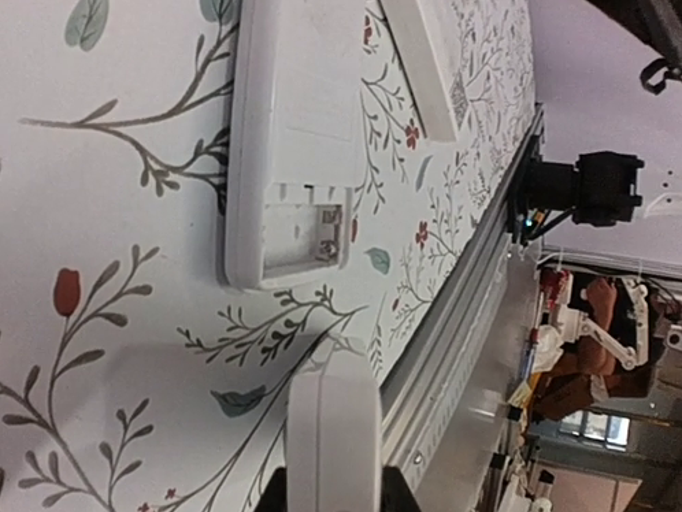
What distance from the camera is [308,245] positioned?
6.64 inches

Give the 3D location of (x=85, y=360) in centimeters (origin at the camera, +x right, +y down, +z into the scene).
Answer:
(-6.3, 2.6, 10.2)

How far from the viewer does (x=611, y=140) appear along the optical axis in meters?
0.67

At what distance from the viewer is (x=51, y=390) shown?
0.09 metres

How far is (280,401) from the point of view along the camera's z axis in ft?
0.58

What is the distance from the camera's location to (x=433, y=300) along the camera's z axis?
342 millimetres

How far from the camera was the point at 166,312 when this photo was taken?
0.12 m

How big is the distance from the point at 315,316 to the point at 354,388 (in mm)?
121

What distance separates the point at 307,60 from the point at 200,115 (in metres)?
0.04

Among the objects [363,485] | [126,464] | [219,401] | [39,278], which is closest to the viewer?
[363,485]

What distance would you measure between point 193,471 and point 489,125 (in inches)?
14.55

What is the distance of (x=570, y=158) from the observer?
73.3cm

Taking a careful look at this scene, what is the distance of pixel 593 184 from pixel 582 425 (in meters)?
5.06

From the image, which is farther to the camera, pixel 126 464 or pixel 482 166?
pixel 482 166

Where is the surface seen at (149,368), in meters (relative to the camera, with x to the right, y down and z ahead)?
(-0.053, 0.031, 0.120)

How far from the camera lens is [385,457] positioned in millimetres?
283

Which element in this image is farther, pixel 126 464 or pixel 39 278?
pixel 126 464

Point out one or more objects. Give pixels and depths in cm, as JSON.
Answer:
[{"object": "metal rail", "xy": [474, 323], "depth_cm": 41.2}, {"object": "white remote control", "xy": [296, 91], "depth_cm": 13.1}]
